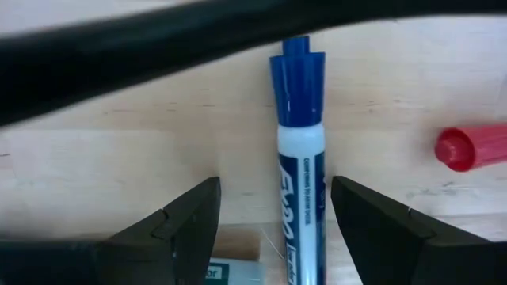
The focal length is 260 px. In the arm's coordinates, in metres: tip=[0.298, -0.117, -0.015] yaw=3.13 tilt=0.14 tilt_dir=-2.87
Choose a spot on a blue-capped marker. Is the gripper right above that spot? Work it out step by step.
Blue-capped marker: at (299, 174)
Going straight down, the gripper lands at: (278, 189)
Error right in the image ≈ 0.004 m
Error up in the image ≈ 0.013 m
Image right, in the arm's axes = (cos(yaw), sin(yaw)) = (cos(3.13), sin(3.13)) = (-1.000, 0.012)
Image up, in the arm's axes = (-sin(yaw), cos(yaw)) = (-0.012, -1.000)
Move = error right × image right + error up × image up = 0.004 × (-1.000, 0.012) + 0.013 × (-0.012, -1.000) = (-0.004, -0.013) m
New position = tip + move = (0.298, -0.117) + (-0.004, -0.013) = (0.294, -0.130) m
Distance to move = √((-0.004)² + (-0.013)²) = 0.014 m
Lined up (within 0.02 m)? 0.014 < 0.02, so yes
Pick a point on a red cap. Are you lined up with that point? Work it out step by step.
Red cap: at (469, 148)
Going straight down, the gripper lands at: (278, 189)
Error right in the image ≈ 0.069 m
Error up in the image ≈ 0.021 m
Image right, in the arm's axes = (cos(yaw), sin(yaw)) = (cos(3.13), sin(3.13)) = (-1.000, 0.012)
Image up, in the arm's axes = (-sin(yaw), cos(yaw)) = (-0.012, -1.000)
Move = error right × image right + error up × image up = 0.069 × (-1.000, 0.012) + 0.021 × (-0.012, -1.000) = (-0.069, -0.020) m
New position = tip + move = (0.298, -0.117) + (-0.069, -0.020) = (0.229, -0.137) m
Distance to move = √((-0.069)² + (-0.020)²) = 0.072 m
Lined up (within 0.02 m)? 0.072 ≥ 0.02, so no
